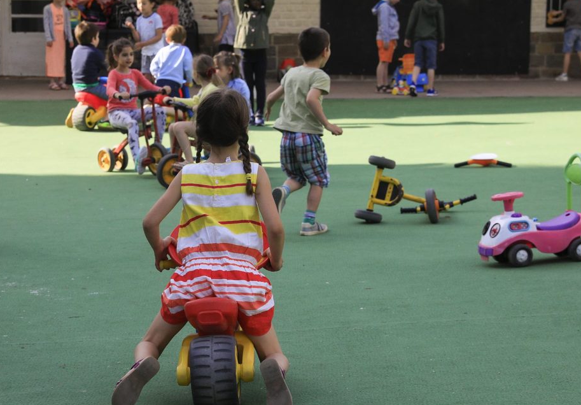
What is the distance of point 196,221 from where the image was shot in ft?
12.7

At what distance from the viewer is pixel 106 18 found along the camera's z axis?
19681 millimetres

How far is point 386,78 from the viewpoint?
745 inches

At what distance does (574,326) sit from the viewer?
4.87m

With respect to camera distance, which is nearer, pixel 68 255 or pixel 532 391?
pixel 532 391

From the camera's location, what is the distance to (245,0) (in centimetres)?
1383

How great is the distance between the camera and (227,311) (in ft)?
12.2

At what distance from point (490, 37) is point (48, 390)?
18506 mm

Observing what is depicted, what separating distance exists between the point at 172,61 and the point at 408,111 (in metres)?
4.72

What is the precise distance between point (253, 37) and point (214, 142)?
33.0 feet

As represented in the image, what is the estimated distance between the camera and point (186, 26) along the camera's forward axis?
1990 centimetres

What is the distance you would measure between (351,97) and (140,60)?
4654 mm

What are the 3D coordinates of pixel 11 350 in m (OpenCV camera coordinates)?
(-1.26, 0.67, 4.60)

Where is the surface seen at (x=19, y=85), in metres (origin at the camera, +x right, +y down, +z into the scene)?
(-5.16, -2.22, 19.48)

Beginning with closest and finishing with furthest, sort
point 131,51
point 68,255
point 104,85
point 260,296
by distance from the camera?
point 260,296
point 68,255
point 131,51
point 104,85

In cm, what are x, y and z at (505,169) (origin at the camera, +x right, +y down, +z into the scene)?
(214, -33, 1011)

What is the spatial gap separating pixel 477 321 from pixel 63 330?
201cm

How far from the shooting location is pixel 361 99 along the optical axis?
17455 mm

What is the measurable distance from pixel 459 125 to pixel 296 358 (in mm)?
9684

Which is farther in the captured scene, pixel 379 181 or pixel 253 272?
pixel 379 181

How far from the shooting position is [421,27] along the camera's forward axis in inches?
689

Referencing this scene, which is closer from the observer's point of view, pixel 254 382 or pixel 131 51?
pixel 254 382

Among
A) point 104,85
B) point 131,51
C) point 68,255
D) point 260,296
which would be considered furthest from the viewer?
point 104,85
